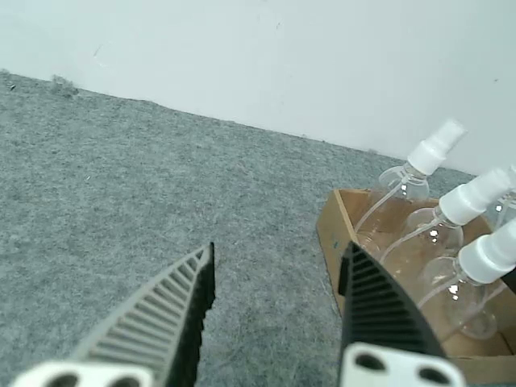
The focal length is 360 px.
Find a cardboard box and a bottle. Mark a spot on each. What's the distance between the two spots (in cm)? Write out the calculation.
Cardboard box: pixel (341, 213), depth ~ 33.8 cm
Bottle: pixel (401, 185), depth ~ 32.7 cm
Difference across the image ~ 5.7 cm
Depth difference = 33.8 - 32.7 = 1.1 cm
Straight-line distance = sqrt(difference across the image**2 + depth difference**2) = sqrt(5.7**2 + 1.1**2) = 5.8 cm
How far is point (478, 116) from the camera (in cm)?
50.3
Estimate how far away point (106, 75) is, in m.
0.468
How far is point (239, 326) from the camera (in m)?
0.286
